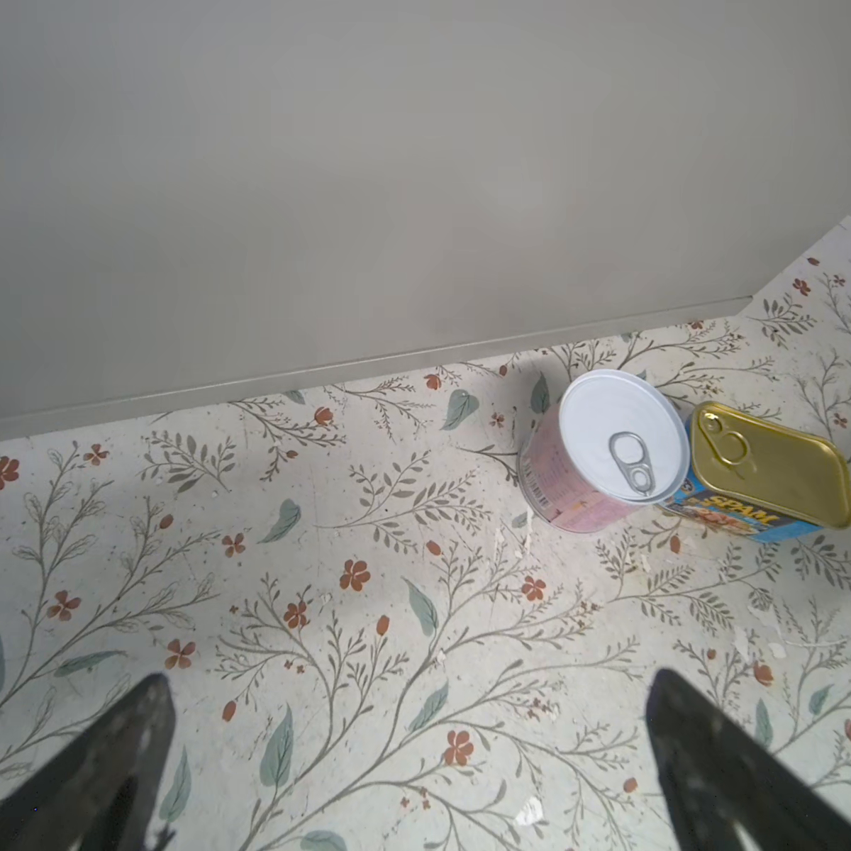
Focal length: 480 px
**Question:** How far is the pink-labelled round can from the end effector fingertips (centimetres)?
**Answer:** 19.5

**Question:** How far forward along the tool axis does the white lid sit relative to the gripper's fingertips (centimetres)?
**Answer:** 18.1

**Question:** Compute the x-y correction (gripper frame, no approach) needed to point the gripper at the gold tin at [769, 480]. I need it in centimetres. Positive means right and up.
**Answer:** [21.3, -6.3]

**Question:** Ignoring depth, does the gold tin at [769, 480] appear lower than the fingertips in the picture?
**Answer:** no

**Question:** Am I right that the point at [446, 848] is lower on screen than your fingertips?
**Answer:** yes

